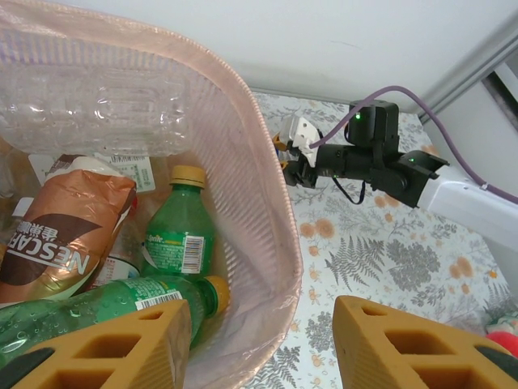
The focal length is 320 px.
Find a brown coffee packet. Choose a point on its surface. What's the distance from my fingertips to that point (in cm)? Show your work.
Where the fingertips would meet: pixel (261, 313), depth ≈ 9.3 cm
Brown coffee packet: pixel (57, 243), depth ≈ 19.6 cm
Ahead = object depth - fingertip depth = 19.6 - 9.3 = 10.3 cm
Right of the fingertips ≈ -12.5 cm
Down from the fingertips ≈ -0.5 cm
Total distance = √(ahead² + right² + down²) = √(10.3² + (-12.5)² + (-0.5)²) = 16.2 cm
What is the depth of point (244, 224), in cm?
25.4
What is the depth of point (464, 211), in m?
0.406
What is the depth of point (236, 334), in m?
0.191
